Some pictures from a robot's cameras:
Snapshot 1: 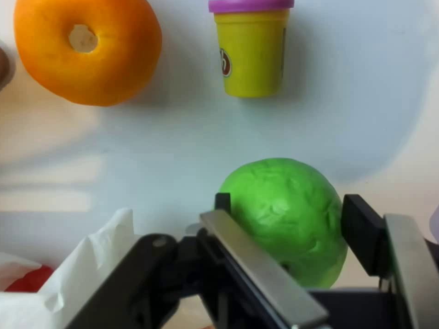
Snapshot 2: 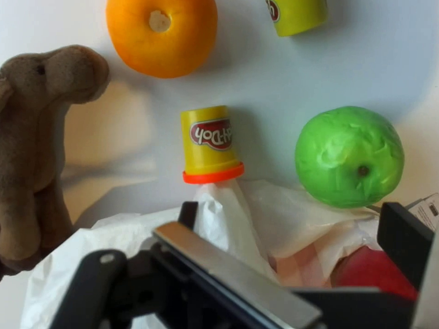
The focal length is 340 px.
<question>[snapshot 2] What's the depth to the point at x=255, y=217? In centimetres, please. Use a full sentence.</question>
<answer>The point at x=255, y=217 appears at a camera distance of 28.3 centimetres.</answer>
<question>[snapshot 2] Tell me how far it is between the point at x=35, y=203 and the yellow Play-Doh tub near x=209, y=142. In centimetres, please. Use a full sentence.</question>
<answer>Taking depth into account, the point at x=35, y=203 and the yellow Play-Doh tub near x=209, y=142 are 16.0 centimetres apart.</answer>
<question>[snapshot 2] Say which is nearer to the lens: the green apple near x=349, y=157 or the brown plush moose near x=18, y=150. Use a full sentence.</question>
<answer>Between the green apple near x=349, y=157 and the brown plush moose near x=18, y=150, the one closer to the camera is the green apple.</answer>
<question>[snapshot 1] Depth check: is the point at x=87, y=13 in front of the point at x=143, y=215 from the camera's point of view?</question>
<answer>Yes.</answer>
